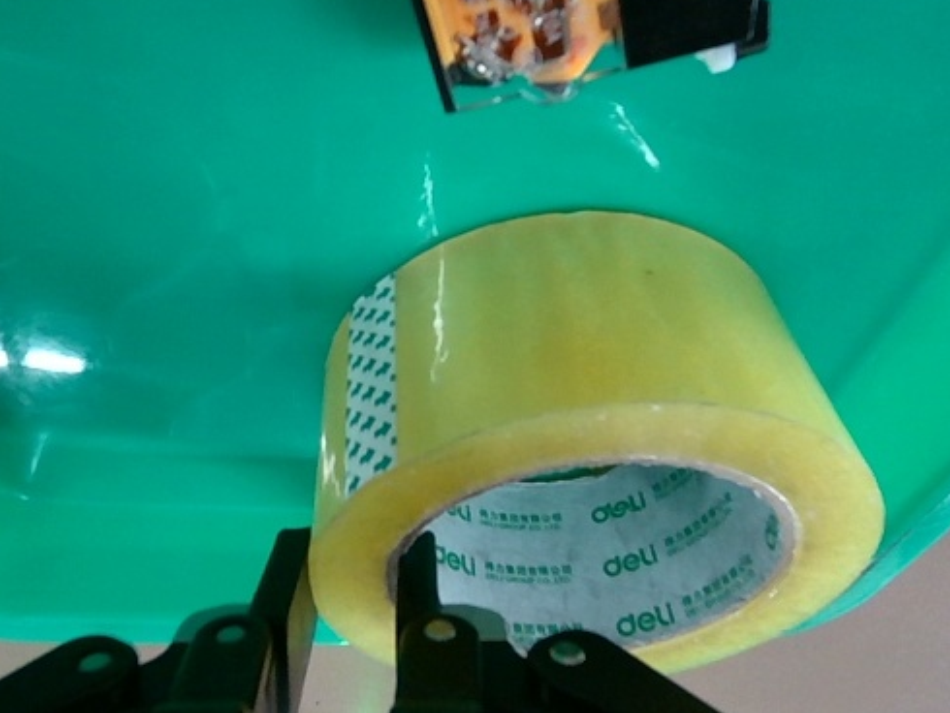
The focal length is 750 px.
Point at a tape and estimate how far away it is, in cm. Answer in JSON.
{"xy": [580, 396], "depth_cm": 11.3}
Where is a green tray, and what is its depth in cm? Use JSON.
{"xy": [115, 126], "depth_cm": 13.0}
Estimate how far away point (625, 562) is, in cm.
17.7
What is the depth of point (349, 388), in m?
0.14
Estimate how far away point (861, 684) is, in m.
0.34
